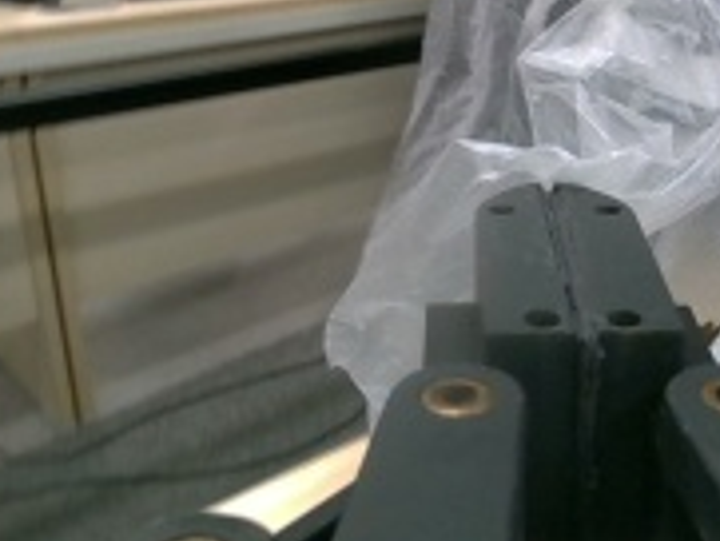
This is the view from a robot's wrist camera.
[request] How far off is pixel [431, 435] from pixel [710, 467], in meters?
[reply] 0.021
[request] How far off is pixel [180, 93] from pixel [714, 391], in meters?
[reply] 1.101
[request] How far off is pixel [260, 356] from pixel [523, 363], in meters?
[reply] 1.861
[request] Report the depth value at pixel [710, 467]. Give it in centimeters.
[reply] 6.3
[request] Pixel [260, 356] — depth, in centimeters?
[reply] 192.0
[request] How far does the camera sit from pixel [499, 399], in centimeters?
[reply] 7.1
